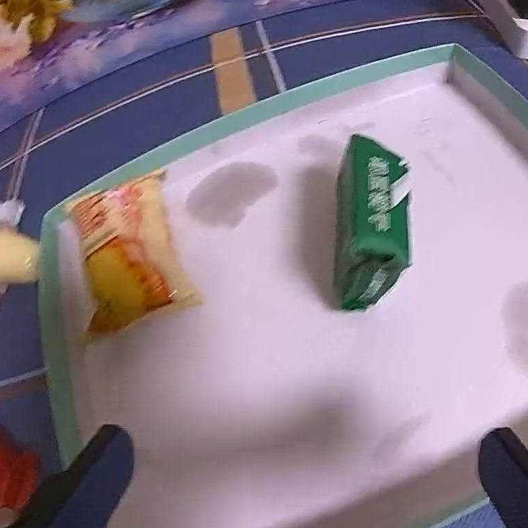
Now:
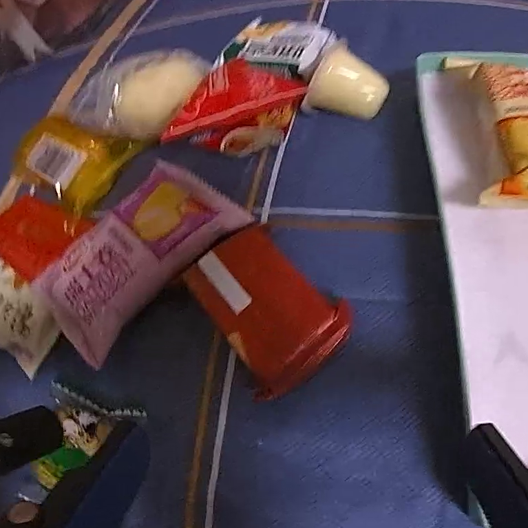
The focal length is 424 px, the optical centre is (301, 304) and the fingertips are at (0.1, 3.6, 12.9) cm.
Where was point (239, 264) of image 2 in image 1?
out of view
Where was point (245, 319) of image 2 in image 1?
out of view
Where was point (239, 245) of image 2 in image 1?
out of view
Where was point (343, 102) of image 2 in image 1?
[15, 275]
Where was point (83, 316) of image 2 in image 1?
out of view
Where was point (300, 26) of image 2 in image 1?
out of view
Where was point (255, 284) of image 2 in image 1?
out of view
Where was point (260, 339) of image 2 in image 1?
out of view
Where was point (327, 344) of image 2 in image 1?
[24, 487]
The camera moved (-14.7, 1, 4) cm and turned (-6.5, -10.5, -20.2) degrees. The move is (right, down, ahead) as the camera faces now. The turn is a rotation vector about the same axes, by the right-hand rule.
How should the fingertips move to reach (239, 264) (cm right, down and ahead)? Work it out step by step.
Match in image 1: out of view, so can't triangulate
Estimated depth ≈ 17.8 cm
Right of the camera = (x − centre x) × depth ÷ focal length = (239 − 301) × 17.8 ÷ 424 = -2.6 cm
Down from the camera = (y − centre y) × depth ÷ focal length = (264 − 304) × 17.8 ÷ 424 = -1.7 cm
Offset = (right, down, depth) − fingertips = (-2.6, -1.7, 17.8) − (0.1, 3.6, 12.9) = (-2.7, -5.3, 4.9) cm
Is that point where the fingertips would close? no
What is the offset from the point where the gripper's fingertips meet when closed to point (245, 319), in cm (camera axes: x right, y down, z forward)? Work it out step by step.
Match in image 1: out of view, so can't triangulate
Estimated depth ≈ 16.9 cm
Right of the camera = (x − centre x) × depth ÷ focal length = (245 − 301) × 16.9 ÷ 424 = -2.2 cm
Down from the camera = (y − centre y) × depth ÷ focal length = (319 − 304) × 16.9 ÷ 424 = 0.6 cm
Offset = (right, down, depth) − fingertips = (-2.2, 0.6, 16.9) − (0.1, 3.6, 12.9) = (-2.3, -3.0, 4.0) cm
Is that point where the fingertips would close? no
